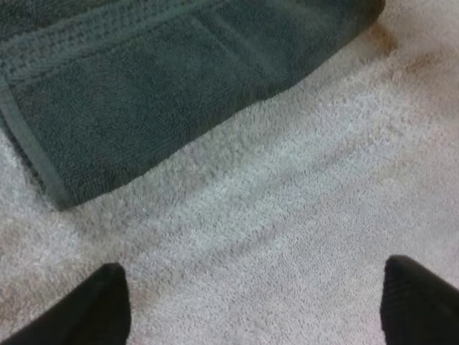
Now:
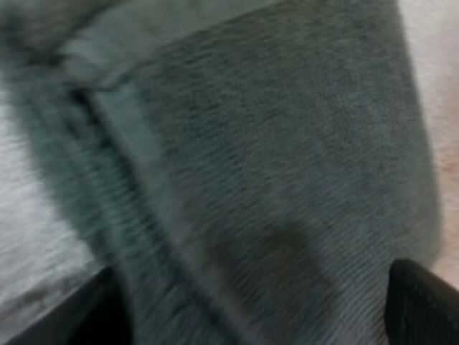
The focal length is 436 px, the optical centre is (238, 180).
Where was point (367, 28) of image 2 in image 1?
out of view
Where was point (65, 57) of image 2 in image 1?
out of view
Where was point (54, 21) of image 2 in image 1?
out of view
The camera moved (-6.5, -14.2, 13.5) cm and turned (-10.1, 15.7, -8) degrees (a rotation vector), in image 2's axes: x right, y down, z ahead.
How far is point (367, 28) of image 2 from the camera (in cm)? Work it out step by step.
Match in image 1: out of view, so can't triangulate
Depth: about 14.7 cm
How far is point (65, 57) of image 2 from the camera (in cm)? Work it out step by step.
Match in image 1: out of view, so can't triangulate
Depth: about 8.1 cm
